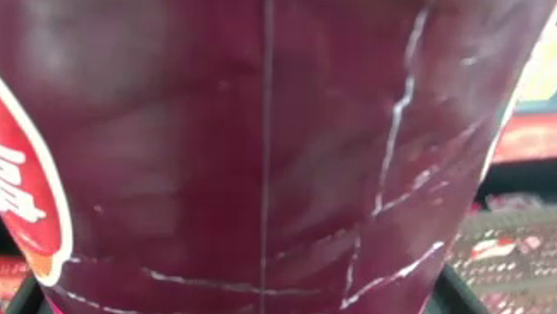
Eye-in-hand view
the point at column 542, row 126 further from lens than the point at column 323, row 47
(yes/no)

yes

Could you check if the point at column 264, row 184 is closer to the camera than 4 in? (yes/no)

yes

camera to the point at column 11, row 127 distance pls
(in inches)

The photo places the point at column 11, row 127 at a depth of 1.8 in.

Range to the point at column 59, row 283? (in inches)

The estimated depth of the point at column 59, row 283 from the camera is 2.4 in.

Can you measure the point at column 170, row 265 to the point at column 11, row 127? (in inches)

Straight-line distance, the point at column 170, row 265 to the point at column 11, row 127: 0.8 in.

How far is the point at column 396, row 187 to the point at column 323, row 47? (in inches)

The actual distance between the point at column 396, row 187 and the point at column 323, row 47 is close to 0.7 in.

